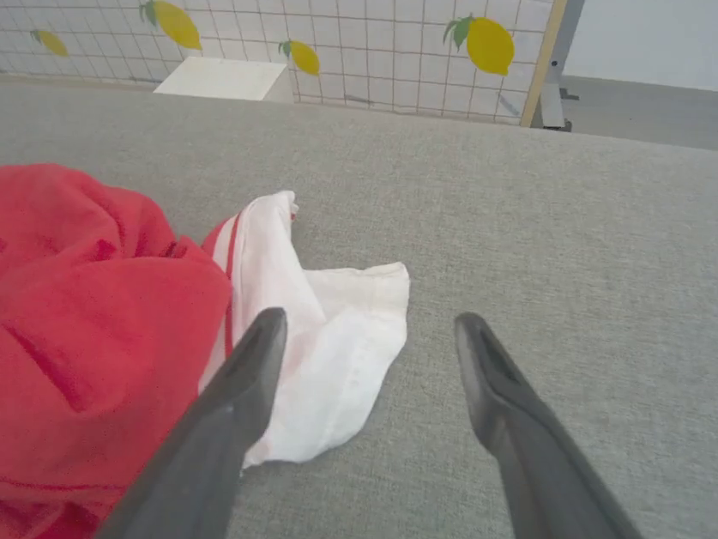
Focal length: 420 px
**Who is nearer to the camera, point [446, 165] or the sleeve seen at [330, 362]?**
It's the sleeve seen at [330, 362].

